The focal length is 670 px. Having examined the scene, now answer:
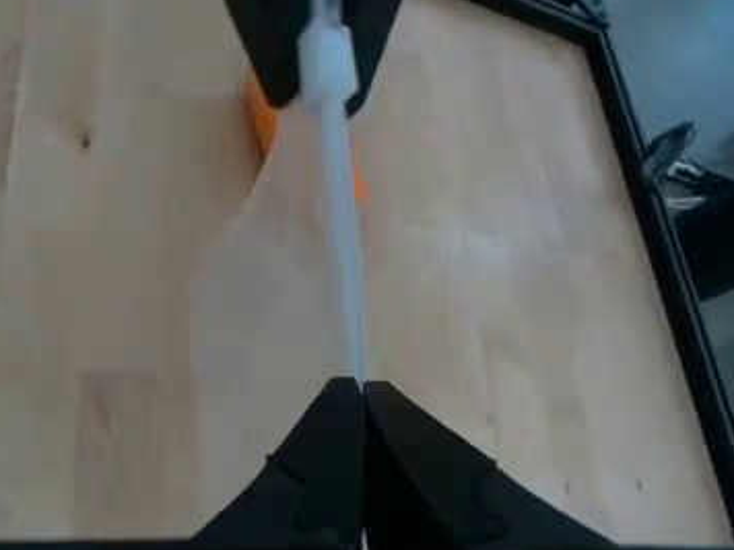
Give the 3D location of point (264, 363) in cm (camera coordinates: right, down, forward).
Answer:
(-5.7, 4.9, 36.3)

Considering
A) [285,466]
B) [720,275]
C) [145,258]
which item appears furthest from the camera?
[720,275]

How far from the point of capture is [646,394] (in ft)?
1.74

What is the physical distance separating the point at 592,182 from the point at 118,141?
415 mm

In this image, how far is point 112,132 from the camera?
1.215ft

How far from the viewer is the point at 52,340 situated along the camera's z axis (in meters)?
0.31

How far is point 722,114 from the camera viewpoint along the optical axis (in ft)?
9.28

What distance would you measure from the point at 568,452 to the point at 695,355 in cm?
17.8

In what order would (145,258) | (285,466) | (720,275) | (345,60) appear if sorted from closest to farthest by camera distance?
(285,466) → (345,60) → (145,258) → (720,275)

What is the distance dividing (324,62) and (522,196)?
437mm

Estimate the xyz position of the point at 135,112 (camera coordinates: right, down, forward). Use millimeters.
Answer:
(-138, -97, 385)

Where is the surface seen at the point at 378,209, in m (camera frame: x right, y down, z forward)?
(0.006, -0.045, 0.459)

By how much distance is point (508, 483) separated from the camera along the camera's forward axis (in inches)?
2.81

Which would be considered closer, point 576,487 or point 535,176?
point 576,487

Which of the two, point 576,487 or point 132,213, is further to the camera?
point 576,487

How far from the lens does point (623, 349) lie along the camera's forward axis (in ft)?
1.77

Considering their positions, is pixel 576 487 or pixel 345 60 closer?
pixel 345 60

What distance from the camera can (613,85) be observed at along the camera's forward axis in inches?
26.65

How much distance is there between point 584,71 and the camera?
0.69 metres

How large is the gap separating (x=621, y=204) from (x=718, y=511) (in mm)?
262

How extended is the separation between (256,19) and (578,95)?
1.893 feet

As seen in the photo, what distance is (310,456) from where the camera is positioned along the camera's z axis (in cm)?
7.5

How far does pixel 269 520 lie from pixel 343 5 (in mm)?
111
